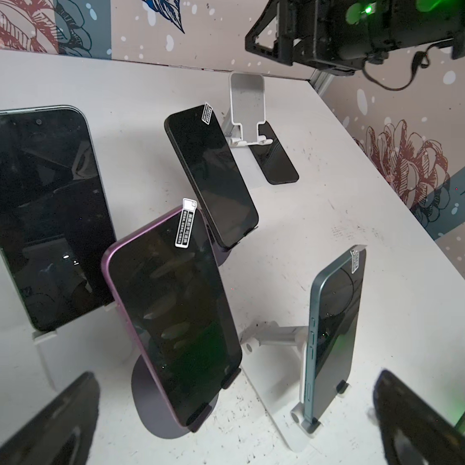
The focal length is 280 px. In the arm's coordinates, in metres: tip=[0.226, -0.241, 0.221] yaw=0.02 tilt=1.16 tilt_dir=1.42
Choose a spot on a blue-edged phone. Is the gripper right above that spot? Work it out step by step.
Blue-edged phone: pixel (338, 281)
Where the gripper would land: (143, 432)
Gap right in the picture: about 0.105 m
Gap up in the picture: about 0.079 m
Picture right, in the arm's axes = (cos(yaw), sin(yaw)) = (cos(0.02), sin(0.02)) = (1.000, 0.020)
Picture up, in the arm's axes = (-sin(yaw), cos(yaw)) = (-0.020, 1.000)
Move = gap right * picture right + gap up * picture up = 0.105 * (1.000, 0.020) + 0.079 * (-0.020, 1.000) = (0.103, 0.081) m
New position = tip + move = (0.226, -0.241) + (0.103, 0.081) = (0.329, -0.160) m
Length of the move = sqrt(0.103^2 + 0.081^2) = 0.131 m
Lined up (within 0.02 m)? 0.131 >= 0.02, so no
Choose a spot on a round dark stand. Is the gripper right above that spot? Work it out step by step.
Round dark stand: pixel (153, 410)
Where the gripper would land: (143, 432)
Gap right in the picture: about 0.006 m
Gap up in the picture: about 0.016 m
Picture right, in the arm's axes = (cos(yaw), sin(yaw)) = (cos(0.02), sin(0.02)) = (1.000, 0.020)
Picture up, in the arm's axes = (-sin(yaw), cos(yaw)) = (-0.020, 1.000)
Move = gap right * picture right + gap up * picture up = 0.006 * (1.000, 0.020) + 0.016 * (-0.020, 1.000) = (0.006, 0.016) m
New position = tip + move = (0.226, -0.241) + (0.006, 0.016) = (0.232, -0.225) m
Length of the move = sqrt(0.006^2 + 0.016^2) = 0.017 m
Lined up (within 0.02 m)? 0.017 < 0.02, so yes
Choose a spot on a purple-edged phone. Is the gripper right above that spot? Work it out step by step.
Purple-edged phone: pixel (162, 277)
Where the gripper would land: (143, 432)
Gap right in the picture: about -0.021 m (measured parallel to the ground, though from here the point appears right of the landing spot)
Gap up in the picture: about 0.065 m
Picture right, in the arm's axes = (cos(yaw), sin(yaw)) = (cos(0.02), sin(0.02)) = (1.000, 0.020)
Picture up, in the arm's axes = (-sin(yaw), cos(yaw)) = (-0.020, 1.000)
Move = gap right * picture right + gap up * picture up = -0.021 * (1.000, 0.020) + 0.065 * (-0.020, 1.000) = (-0.022, 0.065) m
New position = tip + move = (0.226, -0.241) + (-0.022, 0.065) = (0.204, -0.176) m
Length of the move = sqrt((-0.022)^2 + 0.065^2) = 0.069 m
Lined up (within 0.02 m)? 0.069 >= 0.02, so no
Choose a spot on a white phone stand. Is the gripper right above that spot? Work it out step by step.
White phone stand: pixel (246, 114)
Where the gripper would land: (143, 432)
Gap right in the picture: about 0.069 m
Gap up in the picture: about 0.360 m
Picture right, in the arm's axes = (cos(yaw), sin(yaw)) = (cos(0.02), sin(0.02)) = (1.000, 0.020)
Picture up, in the arm's axes = (-sin(yaw), cos(yaw)) = (-0.020, 1.000)
Move = gap right * picture right + gap up * picture up = 0.069 * (1.000, 0.020) + 0.360 * (-0.020, 1.000) = (0.062, 0.361) m
New position = tip + move = (0.226, -0.241) + (0.062, 0.361) = (0.288, 0.120) m
Length of the move = sqrt(0.062^2 + 0.361^2) = 0.366 m
Lined up (within 0.02 m)? 0.366 >= 0.02, so no
